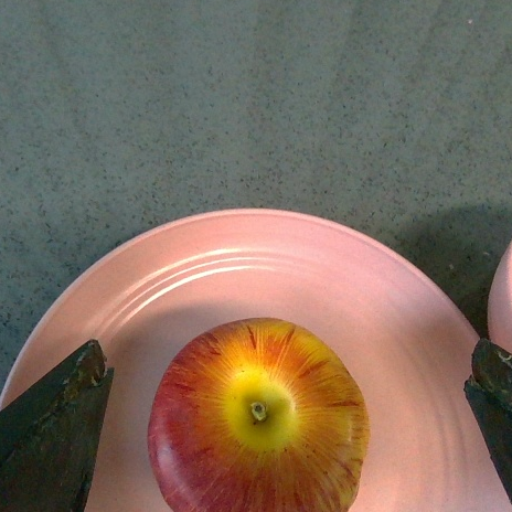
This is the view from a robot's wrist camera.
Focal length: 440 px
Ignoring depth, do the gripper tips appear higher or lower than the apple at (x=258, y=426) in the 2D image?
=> Higher.
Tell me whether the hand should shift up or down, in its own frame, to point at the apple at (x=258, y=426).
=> Down.
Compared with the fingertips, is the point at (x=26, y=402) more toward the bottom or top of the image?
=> Bottom.
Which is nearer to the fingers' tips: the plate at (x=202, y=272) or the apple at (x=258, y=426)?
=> The apple.
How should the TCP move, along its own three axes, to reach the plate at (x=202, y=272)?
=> Left: 0.027 m / down: 0.045 m / forward: 0.103 m.
